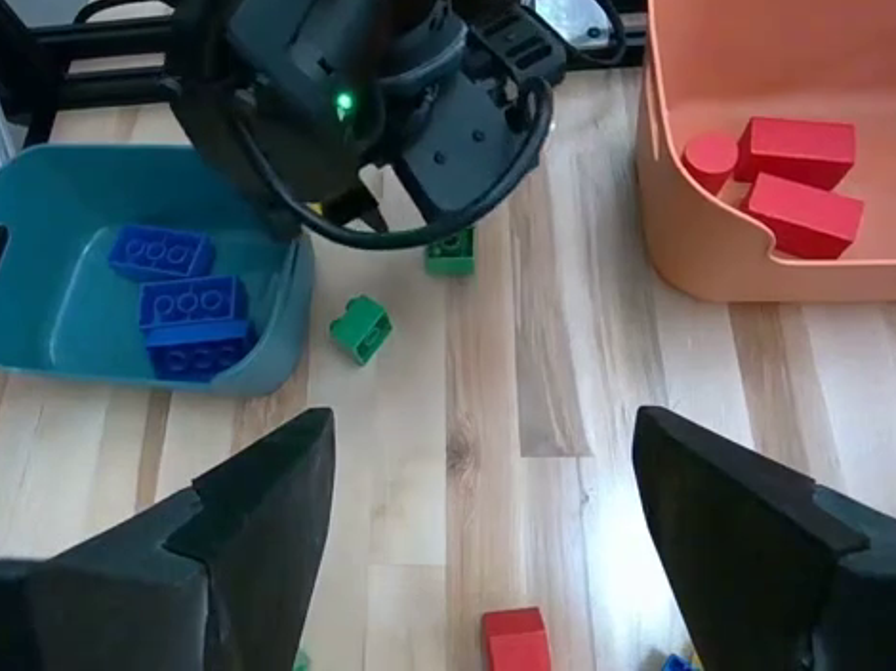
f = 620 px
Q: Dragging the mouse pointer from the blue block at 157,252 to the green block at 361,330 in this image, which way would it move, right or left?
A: Right
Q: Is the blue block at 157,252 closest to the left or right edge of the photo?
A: Left
